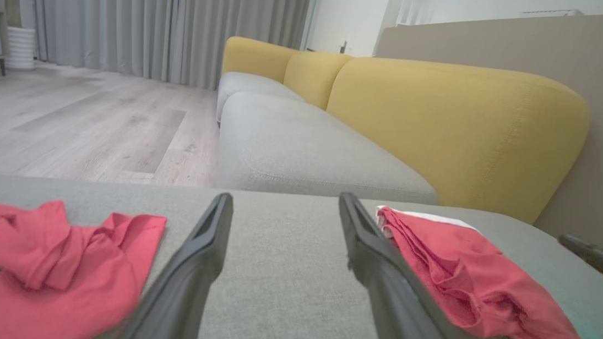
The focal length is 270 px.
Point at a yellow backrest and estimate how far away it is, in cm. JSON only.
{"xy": [483, 127], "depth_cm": 68.3}
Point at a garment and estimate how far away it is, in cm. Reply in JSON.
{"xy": [66, 271], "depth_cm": 16.0}
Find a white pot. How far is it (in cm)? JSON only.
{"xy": [20, 61], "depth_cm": 225.1}
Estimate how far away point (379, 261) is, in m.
0.074
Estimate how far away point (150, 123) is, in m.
1.737
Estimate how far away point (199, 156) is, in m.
1.423
